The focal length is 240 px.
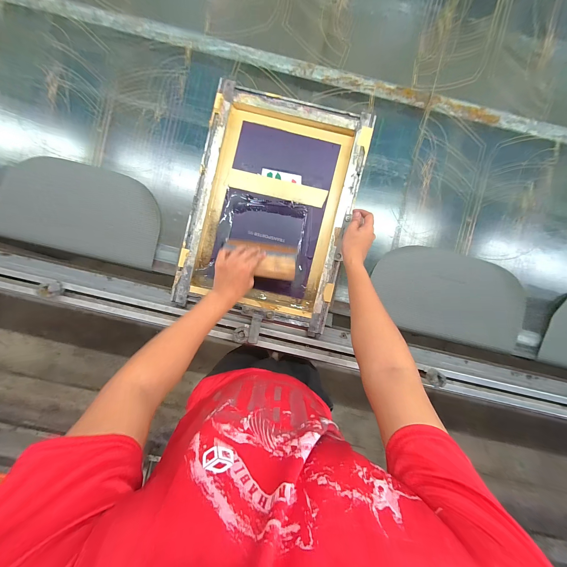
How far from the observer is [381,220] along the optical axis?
0.643 m

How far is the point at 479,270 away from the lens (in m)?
0.673

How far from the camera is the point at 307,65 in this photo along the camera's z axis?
2.023 feet

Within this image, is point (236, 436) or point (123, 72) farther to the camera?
point (123, 72)

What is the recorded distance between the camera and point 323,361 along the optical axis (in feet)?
2.042

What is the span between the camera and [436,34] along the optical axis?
60.7 cm

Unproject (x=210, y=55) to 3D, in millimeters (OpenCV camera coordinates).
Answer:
(-183, -572, 608)

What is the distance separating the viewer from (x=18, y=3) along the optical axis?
0.582m

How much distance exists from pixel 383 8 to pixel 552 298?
2.807ft

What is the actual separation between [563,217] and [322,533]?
91.4cm

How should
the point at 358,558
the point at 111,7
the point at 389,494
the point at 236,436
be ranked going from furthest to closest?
the point at 111,7 > the point at 236,436 > the point at 389,494 > the point at 358,558

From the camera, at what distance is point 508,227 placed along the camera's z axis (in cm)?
64.1

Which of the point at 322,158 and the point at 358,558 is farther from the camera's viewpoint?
the point at 322,158

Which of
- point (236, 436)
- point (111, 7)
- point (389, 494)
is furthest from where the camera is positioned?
point (111, 7)

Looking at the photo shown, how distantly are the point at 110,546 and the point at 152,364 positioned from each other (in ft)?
0.741

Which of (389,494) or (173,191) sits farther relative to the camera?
(173,191)

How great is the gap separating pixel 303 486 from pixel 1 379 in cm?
201.6

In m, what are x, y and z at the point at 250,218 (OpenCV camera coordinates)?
(-0.088, -0.171, 0.636)

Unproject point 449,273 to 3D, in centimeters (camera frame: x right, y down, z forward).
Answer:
(50.7, -3.1, 74.1)

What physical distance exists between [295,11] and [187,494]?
943 mm

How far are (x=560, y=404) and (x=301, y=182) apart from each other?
2.942 feet

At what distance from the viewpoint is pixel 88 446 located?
22.4cm

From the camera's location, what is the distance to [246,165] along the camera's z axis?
0.625m
